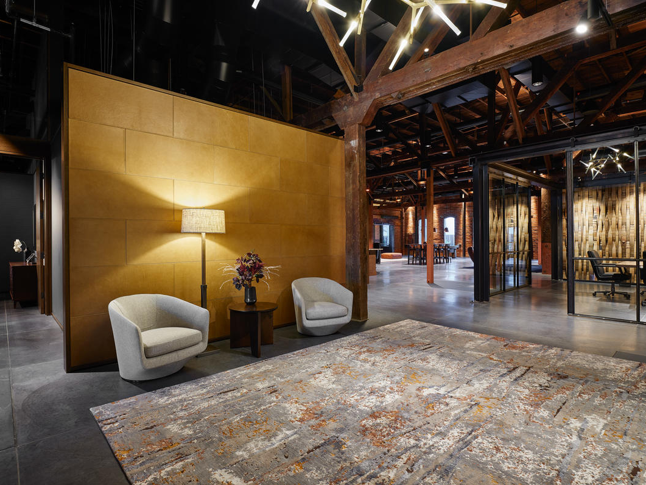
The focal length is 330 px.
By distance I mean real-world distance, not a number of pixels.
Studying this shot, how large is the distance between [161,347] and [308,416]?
153 cm

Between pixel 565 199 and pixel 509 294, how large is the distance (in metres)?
4.99

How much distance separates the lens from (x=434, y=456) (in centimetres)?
196

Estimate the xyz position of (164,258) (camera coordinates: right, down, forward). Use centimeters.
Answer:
(-192, 19, 398)

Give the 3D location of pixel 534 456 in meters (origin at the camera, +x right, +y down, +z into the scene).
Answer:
(1.26, 1.27, 1.95)

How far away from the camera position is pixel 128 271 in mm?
3722

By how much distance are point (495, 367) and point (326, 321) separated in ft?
6.73

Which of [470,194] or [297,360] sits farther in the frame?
[470,194]

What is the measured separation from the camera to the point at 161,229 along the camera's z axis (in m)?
3.96

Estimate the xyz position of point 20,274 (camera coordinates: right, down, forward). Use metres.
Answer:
(-5.95, 0.63, 6.50)

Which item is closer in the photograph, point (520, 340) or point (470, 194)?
point (520, 340)

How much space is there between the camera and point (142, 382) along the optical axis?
3108 mm

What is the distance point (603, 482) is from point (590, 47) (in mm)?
6413

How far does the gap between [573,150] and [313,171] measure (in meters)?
4.81

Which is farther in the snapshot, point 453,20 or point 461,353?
point 453,20

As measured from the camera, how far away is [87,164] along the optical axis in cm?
346

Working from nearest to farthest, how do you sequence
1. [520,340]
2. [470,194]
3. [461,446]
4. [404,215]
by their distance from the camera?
[461,446]
[520,340]
[470,194]
[404,215]

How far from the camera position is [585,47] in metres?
5.24

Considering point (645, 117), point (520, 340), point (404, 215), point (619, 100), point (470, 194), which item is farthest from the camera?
point (404, 215)

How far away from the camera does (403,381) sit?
9.94 ft

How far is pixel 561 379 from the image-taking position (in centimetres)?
305

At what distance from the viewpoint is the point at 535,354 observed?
12.2 feet

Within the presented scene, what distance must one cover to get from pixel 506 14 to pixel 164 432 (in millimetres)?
5380
